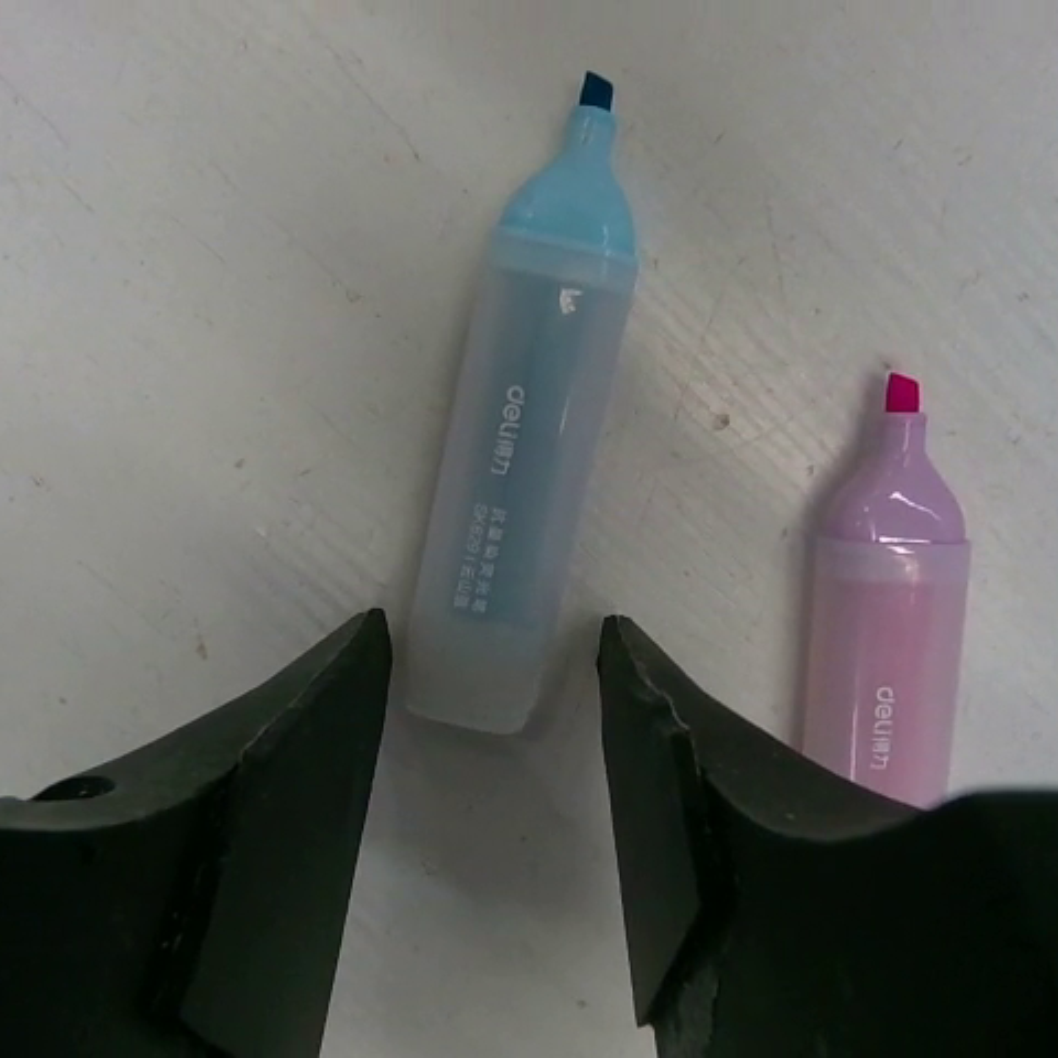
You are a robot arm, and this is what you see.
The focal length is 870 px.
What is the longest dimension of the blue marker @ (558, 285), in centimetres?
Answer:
I make the blue marker @ (558, 285) about 10.5 cm.
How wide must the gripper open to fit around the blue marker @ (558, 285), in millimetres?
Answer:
24 mm
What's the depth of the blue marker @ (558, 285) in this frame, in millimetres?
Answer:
Roughly 130 mm from the viewpoint.
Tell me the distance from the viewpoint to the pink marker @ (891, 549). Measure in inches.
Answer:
5.3 in, roughly.
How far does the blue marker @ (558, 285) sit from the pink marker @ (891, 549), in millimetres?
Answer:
Somewhere around 66 mm.
